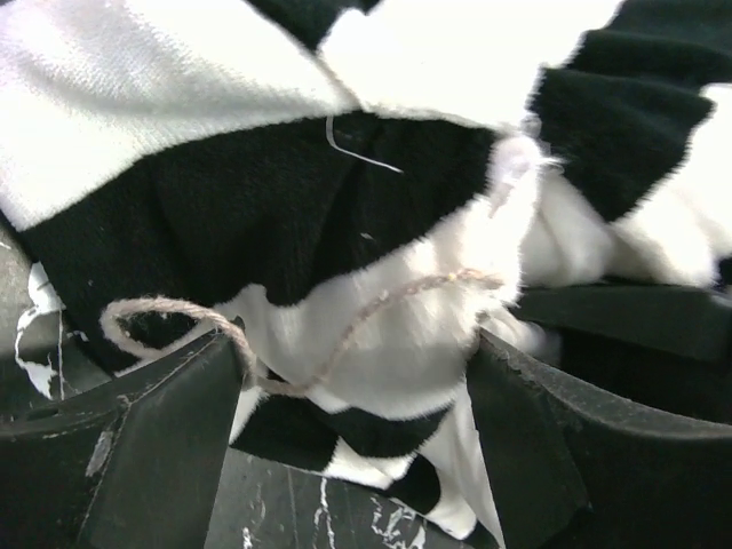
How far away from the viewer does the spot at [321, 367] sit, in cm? approximately 14.1 centimetres
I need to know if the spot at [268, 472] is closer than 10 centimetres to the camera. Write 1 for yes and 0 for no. 0
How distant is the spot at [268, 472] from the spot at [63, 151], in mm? approximately 160 millimetres
